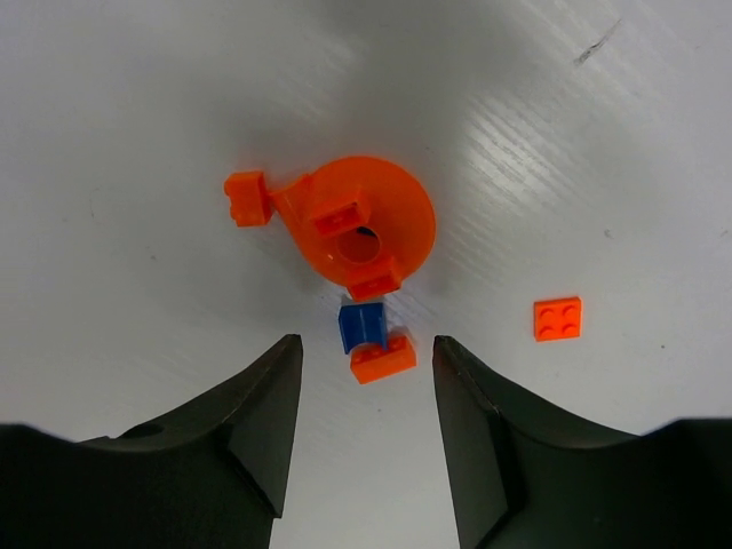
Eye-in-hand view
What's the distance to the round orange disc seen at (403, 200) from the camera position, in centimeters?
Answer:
13.7
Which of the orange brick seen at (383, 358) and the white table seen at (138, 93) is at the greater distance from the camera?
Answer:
orange brick
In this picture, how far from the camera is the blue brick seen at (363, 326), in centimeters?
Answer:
16.6
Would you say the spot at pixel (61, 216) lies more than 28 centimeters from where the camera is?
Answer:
no
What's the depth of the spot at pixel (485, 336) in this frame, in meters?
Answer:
0.170
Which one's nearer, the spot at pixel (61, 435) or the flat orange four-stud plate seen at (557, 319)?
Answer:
flat orange four-stud plate seen at (557, 319)
